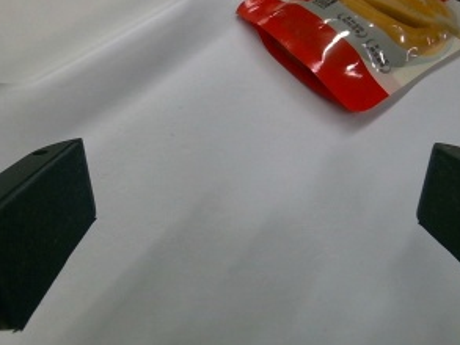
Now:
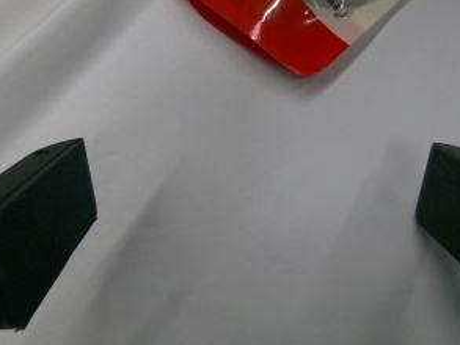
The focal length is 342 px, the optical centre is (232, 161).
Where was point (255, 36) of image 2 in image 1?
[315, 70]
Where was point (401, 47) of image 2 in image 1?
[426, 104]
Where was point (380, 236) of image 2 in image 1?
[402, 244]
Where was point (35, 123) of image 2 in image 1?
[116, 111]
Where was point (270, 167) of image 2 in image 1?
[317, 178]
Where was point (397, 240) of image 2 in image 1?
[415, 249]
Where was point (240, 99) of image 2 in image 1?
[296, 122]
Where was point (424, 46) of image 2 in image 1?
[444, 106]
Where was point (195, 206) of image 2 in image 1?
[253, 200]
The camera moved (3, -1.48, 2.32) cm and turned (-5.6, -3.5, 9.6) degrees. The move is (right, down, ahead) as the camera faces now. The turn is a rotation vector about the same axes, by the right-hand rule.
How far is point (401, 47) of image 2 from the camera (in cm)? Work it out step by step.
In image 1: (426, 104)
Lens distortion: small
Corrected for the turn = (426, 104) rotated by (5.6, 3.5, -9.6) degrees = (444, 30)
Shift in x = 444 − 401 = 43 px
Pixels from centre = 444 − 232 = 212 px
Depth = (focal length × move right − pixels from centre × move ahead) / shift = (342 × 3 − 212 × 2.32) / 43 = (1026 − 491.84) / 43 = 534.16 / 43 = 12.4 cm
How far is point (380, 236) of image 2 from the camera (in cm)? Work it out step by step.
In image 1: (402, 244)
Lens distortion: small
Corrected for the turn = (402, 244) rotated by (5.6, 3.5, -9.6) degrees = (435, 180)
Shift in y = 180 − 236 = -56 px
Pixels from centre = 180 − 161 = 19 px
Depth = (focal length × move down − pixels from centre × move ahead) / shift = (342 × (-1.48) − 19 × 2.32) / (-56) = (-506.16 − 44.08) / (-56) = -550.24 / (-56) = 9.8 cm
